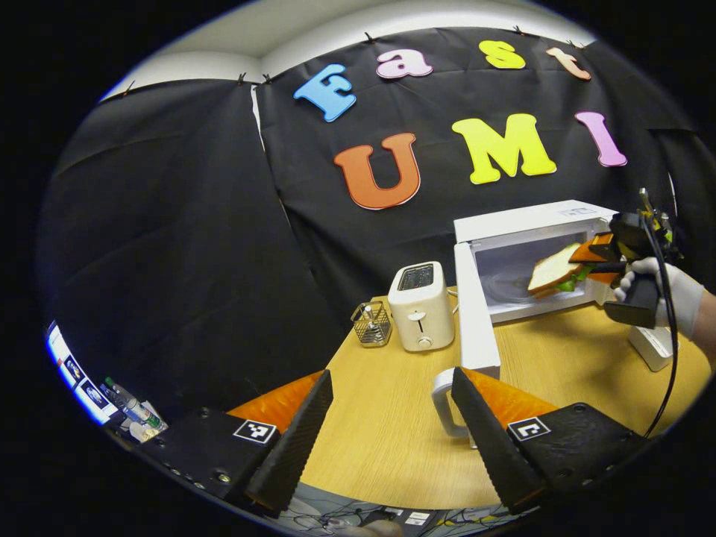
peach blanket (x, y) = Not in this picture.
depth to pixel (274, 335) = 77.6 cm.
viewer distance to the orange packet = Not in this picture.
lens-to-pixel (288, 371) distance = 79.1 cm.
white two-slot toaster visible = True.
